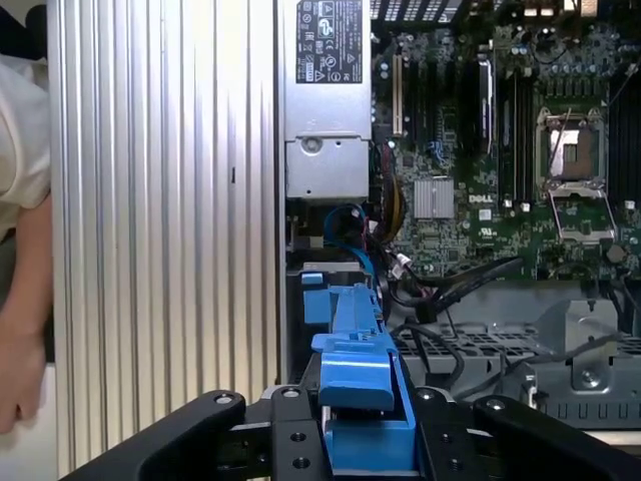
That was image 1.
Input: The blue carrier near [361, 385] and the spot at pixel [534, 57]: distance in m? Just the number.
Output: 0.449
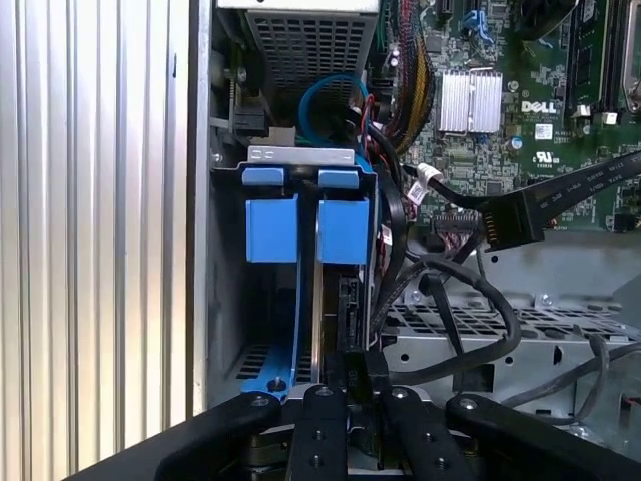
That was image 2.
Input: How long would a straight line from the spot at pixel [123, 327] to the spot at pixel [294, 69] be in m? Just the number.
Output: 0.246
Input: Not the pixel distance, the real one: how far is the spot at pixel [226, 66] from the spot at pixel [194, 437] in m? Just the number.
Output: 0.151
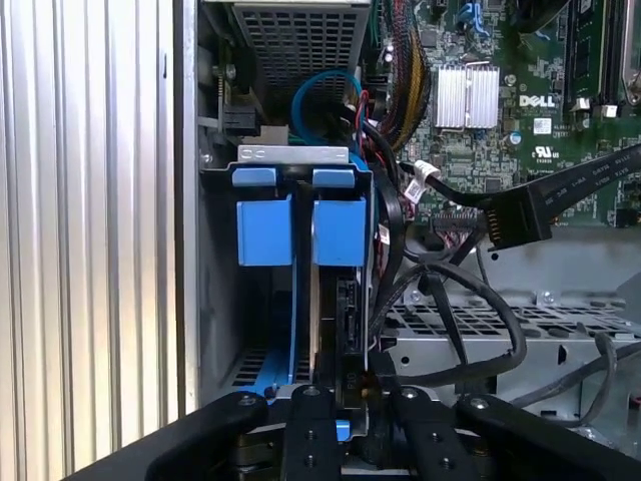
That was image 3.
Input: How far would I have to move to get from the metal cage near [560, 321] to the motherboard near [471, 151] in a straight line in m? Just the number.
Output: 0.132
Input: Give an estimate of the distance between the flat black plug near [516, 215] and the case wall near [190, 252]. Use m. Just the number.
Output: 0.109
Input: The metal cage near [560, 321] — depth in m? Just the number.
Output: 0.262
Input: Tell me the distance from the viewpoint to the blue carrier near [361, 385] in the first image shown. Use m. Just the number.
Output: 0.104
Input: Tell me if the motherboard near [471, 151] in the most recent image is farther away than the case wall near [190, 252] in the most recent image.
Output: yes
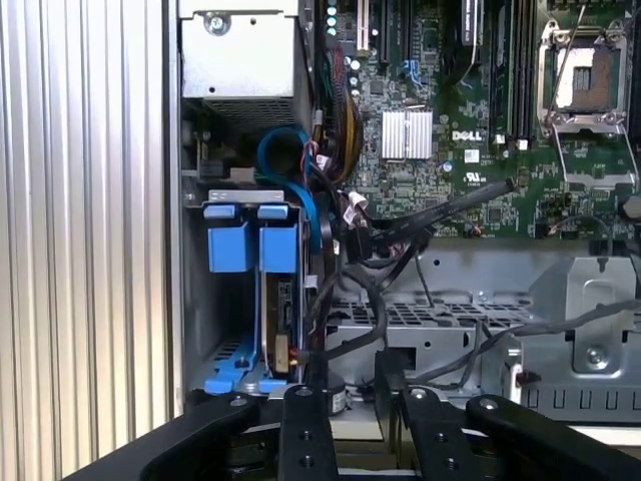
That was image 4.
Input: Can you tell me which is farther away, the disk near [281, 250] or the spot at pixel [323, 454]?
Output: disk near [281, 250]
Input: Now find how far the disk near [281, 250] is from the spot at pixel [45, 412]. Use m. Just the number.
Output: 0.353
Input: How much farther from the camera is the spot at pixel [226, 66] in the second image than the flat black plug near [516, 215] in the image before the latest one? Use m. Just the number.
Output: 0.078
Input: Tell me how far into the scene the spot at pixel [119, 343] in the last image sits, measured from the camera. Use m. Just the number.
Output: 0.394
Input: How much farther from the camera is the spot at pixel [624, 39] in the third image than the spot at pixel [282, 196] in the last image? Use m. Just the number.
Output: 0.053
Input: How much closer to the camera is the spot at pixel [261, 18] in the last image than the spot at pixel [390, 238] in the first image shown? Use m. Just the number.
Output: 0.172
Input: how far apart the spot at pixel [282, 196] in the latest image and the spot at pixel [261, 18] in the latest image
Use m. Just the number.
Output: 0.097
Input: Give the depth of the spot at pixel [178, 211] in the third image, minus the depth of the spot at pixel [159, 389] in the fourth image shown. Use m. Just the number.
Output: -0.251
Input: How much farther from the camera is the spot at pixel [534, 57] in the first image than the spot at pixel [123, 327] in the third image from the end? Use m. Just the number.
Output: 0.095
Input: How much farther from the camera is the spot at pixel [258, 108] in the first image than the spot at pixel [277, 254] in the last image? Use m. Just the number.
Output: 0.232
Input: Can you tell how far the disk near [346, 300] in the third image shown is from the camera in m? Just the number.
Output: 0.166
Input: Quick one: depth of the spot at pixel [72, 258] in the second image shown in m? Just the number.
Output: 0.318
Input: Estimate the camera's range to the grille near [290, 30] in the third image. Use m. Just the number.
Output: 0.162
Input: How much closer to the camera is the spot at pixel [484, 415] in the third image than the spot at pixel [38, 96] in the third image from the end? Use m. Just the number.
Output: 0.206
